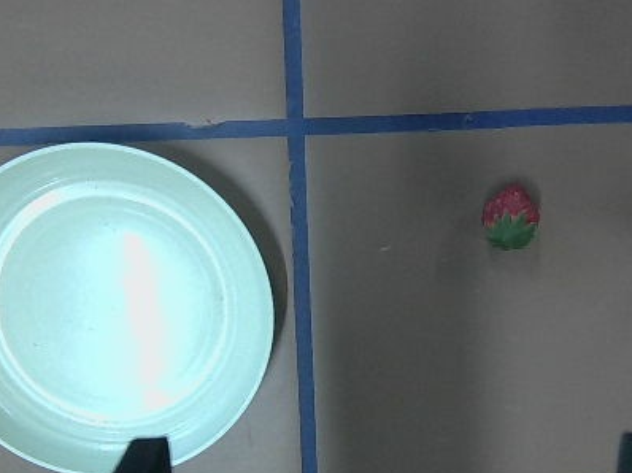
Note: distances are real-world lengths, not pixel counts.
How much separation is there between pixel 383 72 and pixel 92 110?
16.7cm

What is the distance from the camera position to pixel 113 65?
16.85 inches

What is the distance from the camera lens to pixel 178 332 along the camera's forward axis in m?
0.449

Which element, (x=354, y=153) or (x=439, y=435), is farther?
(x=439, y=435)

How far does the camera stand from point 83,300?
1.462 feet

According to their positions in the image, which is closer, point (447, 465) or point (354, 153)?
point (354, 153)

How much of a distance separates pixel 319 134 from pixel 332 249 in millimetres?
68

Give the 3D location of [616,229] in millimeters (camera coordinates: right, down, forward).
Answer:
(180, -4, 441)

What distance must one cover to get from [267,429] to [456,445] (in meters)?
0.120

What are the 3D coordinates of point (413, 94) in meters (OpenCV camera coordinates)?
(0.056, -0.081, 0.429)

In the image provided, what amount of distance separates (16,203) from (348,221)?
19.0 centimetres

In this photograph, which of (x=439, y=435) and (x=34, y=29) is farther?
(x=439, y=435)

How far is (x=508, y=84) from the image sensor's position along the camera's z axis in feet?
1.402

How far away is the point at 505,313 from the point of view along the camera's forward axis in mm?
450

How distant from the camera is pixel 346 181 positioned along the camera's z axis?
0.437 metres

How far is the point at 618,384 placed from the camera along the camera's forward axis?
45.7cm

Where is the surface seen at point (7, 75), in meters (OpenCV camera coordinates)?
(-0.174, -0.090, 0.429)

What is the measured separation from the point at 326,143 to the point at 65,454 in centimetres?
24.4

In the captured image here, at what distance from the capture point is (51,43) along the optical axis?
0.426 m

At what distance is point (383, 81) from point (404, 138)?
34 millimetres

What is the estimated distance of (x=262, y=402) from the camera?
45.9 centimetres
